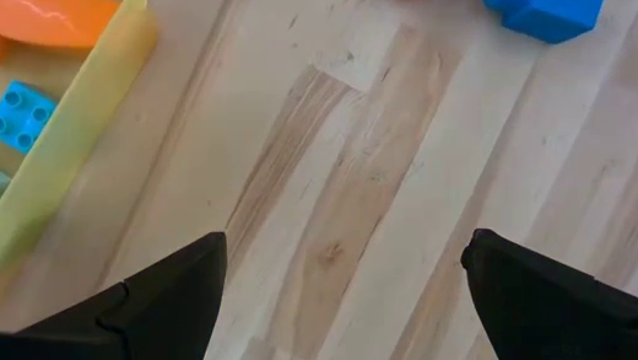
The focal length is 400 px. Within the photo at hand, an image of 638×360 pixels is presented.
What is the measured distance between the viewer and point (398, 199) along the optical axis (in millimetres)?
250

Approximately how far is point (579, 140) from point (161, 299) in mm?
273

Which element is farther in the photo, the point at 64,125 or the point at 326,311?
the point at 326,311

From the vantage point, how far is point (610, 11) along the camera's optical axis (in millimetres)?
250

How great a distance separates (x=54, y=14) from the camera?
7.60 inches

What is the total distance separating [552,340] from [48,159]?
8.32 inches

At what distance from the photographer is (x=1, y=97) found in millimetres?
204

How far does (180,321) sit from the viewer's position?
0.077 m

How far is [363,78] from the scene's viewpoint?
242 mm

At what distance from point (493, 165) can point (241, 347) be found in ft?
0.644

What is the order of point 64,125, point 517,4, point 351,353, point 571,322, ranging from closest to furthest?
point 571,322
point 64,125
point 517,4
point 351,353

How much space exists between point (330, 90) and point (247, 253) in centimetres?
11.2

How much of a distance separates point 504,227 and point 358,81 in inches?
5.18

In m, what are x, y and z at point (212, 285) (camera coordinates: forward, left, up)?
(0.094, 0.025, -0.025)

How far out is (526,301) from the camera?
0.264 ft

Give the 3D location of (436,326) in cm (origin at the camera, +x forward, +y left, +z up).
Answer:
(25.9, -7.6, -9.4)

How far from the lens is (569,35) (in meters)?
0.231

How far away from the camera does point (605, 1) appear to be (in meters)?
0.250

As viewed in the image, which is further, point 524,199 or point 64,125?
point 524,199

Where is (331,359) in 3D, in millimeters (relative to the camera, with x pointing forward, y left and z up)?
(255, -8, -115)

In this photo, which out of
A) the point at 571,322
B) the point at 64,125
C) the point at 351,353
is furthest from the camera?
the point at 351,353

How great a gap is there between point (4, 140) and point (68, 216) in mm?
54

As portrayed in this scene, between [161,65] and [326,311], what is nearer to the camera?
[161,65]
